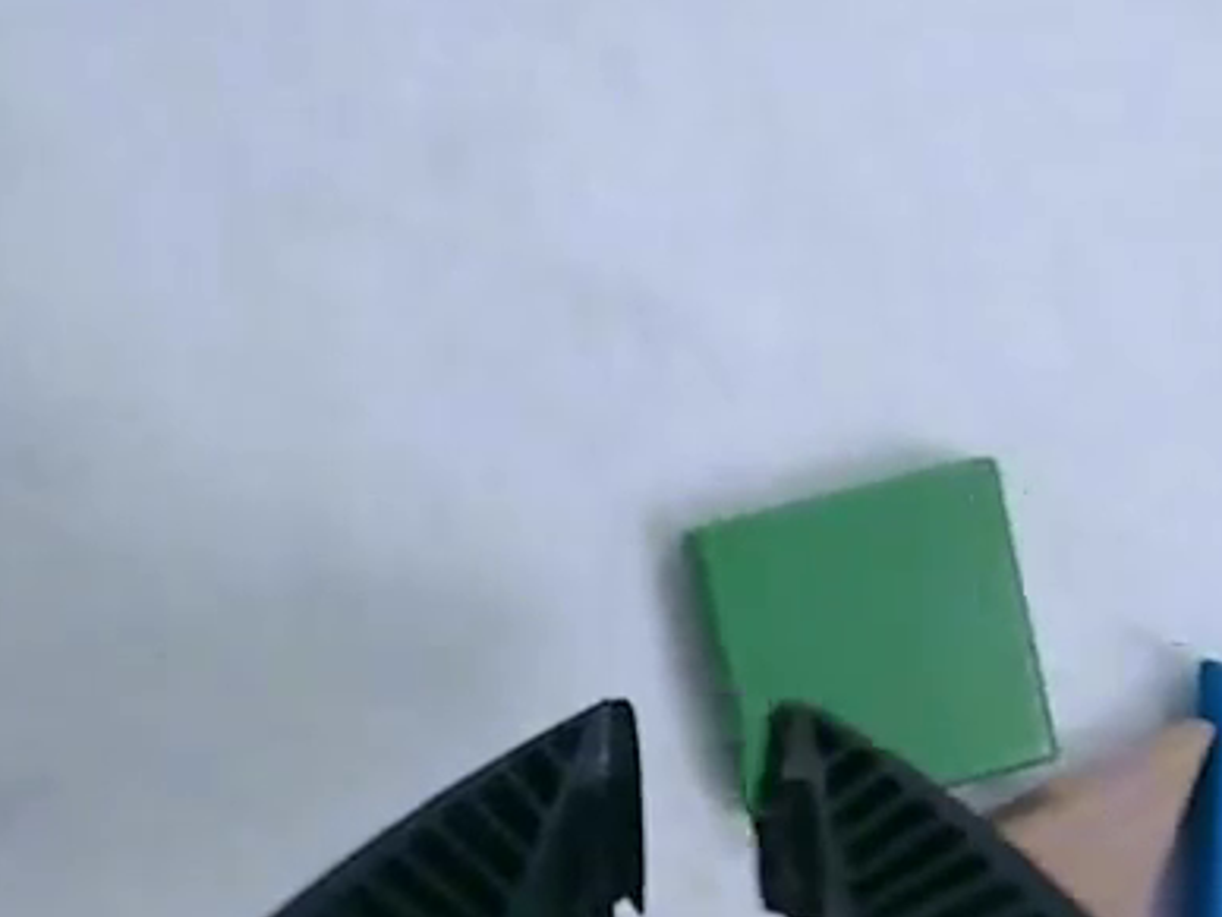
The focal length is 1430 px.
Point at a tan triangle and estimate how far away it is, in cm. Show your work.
Location: (1094, 827)
Opposite edges: (1033, 794), (1171, 838)
Apparent size = √((1171 - 1033)² + (838 - 794)²) = 145 px
Physical size ≈ 1.7 cm
Distance = focal length × physical size / apparent size = 1430 × 1.7 / 145 = 16.8 cm
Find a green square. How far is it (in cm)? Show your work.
Location: (870, 606)
Opposite edges: (727, 671), (1025, 607)
Apparent size = √((1025 - 727)² + (671 - 607)²) = 305 px
Physical size ≈ 3.6 cm
Distance = focal length × physical size / apparent size = 1430 × 3.6 / 305 = 16.9 cm
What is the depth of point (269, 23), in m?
0.17
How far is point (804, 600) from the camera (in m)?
0.17
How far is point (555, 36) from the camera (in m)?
0.17
